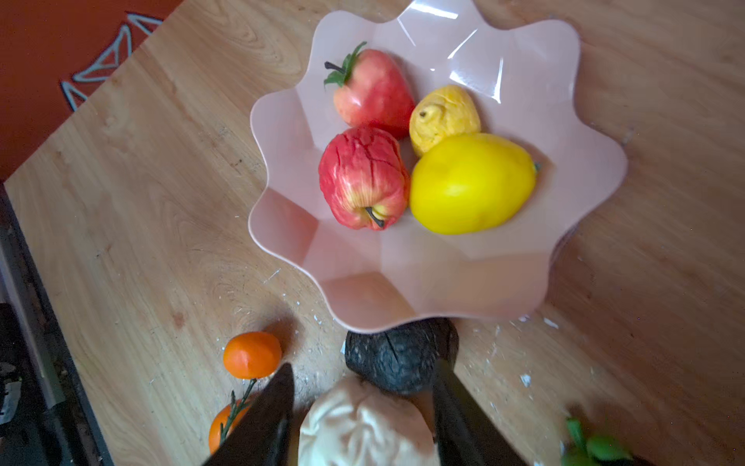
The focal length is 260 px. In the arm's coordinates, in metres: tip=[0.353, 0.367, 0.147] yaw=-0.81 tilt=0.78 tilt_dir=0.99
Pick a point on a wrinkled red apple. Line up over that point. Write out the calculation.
Wrinkled red apple: at (366, 181)
Going straight down, the gripper lands at: (390, 349)
Offset right in the image ≈ -0.012 m
Offset up in the image ≈ 0.097 m
Image right, in the arm's axes = (cos(yaw), sin(yaw)) = (cos(-0.81), sin(-0.81)) = (0.689, -0.724)
Image up, in the arm's axes = (-sin(yaw), cos(yaw)) = (0.724, 0.689)
Move = offset right × image right + offset up × image up = -0.012 × (0.689, -0.724) + 0.097 × (0.724, 0.689) = (0.062, 0.076) m
Goal = tip + move = (0.353, 0.367) + (0.062, 0.076) = (0.415, 0.443) m
Distance to move = √(0.062² + 0.076²) = 0.098 m
Lined up before the move (within 0.02 m)? 0.098 ≥ 0.02, so no
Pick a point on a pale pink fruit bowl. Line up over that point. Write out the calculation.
Pale pink fruit bowl: at (397, 275)
Going straight down, the gripper lands at: (390, 349)
Offset right in the image ≈ 0.002 m
Offset up in the image ≈ 0.045 m
Image right, in the arm's axes = (cos(yaw), sin(yaw)) = (cos(-0.81), sin(-0.81)) = (0.689, -0.724)
Image up, in the arm's axes = (-sin(yaw), cos(yaw)) = (0.724, 0.689)
Move = offset right × image right + offset up × image up = 0.002 × (0.689, -0.724) + 0.045 × (0.724, 0.689) = (0.034, 0.030) m
Goal = tip + move = (0.353, 0.367) + (0.034, 0.030) = (0.387, 0.397) m
Distance to move = √(0.034² + 0.030²) = 0.045 m
Lined up before the move (within 0.02 m)? 0.045 ≥ 0.02, so no
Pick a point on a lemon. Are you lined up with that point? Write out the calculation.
Lemon: at (474, 177)
Going straight down, the gripper lands at: (390, 349)
Offset right in the image ≈ 0.056 m
Offset up in the image ≈ 0.095 m
Image right, in the arm's axes = (cos(yaw), sin(yaw)) = (cos(-0.81), sin(-0.81)) = (0.689, -0.724)
Image up, in the arm's axes = (-sin(yaw), cos(yaw)) = (0.724, 0.689)
Move = offset right × image right + offset up × image up = 0.056 × (0.689, -0.724) + 0.095 × (0.724, 0.689) = (0.107, 0.025) m
Goal = tip + move = (0.353, 0.367) + (0.107, 0.025) = (0.460, 0.392) m
Distance to move = √(0.107² + 0.025²) = 0.110 m
Lined up (within 0.02 m)? 0.110 ≥ 0.02, so no
